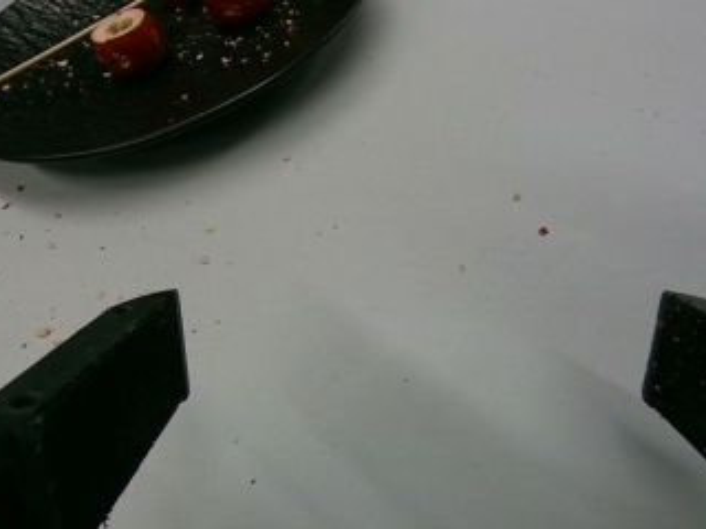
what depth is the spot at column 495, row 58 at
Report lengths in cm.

Somewhere near 18.9 cm.

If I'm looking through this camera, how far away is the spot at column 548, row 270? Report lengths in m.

The spot at column 548, row 270 sits about 0.130 m away.

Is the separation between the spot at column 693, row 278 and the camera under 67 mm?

No

